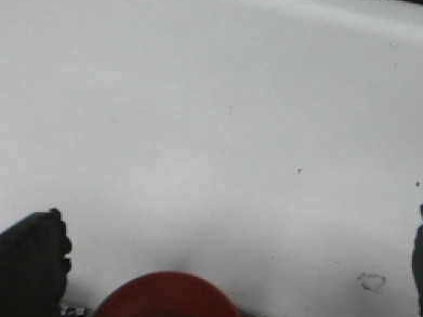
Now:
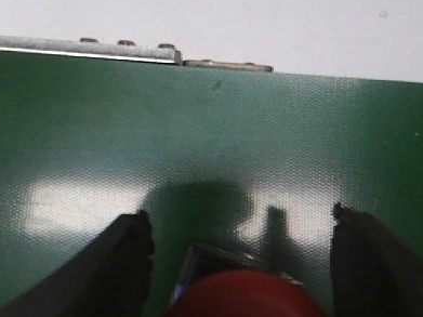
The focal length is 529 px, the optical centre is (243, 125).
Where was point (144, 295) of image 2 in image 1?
on the gripper
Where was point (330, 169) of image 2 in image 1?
out of view
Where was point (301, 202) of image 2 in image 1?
out of view
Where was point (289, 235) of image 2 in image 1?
out of view
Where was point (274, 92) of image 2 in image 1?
out of view
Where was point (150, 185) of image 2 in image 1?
out of view
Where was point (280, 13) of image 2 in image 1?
out of view
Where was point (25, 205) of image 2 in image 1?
out of view
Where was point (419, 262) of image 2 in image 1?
on the gripper
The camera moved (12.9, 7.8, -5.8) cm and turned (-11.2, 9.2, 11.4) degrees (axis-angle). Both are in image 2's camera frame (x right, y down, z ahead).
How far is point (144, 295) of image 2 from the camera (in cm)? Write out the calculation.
In image 1: it moves with the camera, so can't triangulate
Depth by eye ≈ 11.7 cm
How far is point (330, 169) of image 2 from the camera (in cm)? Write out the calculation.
In image 1: out of view, so can't triangulate
Depth by eye ≈ 18.6 cm
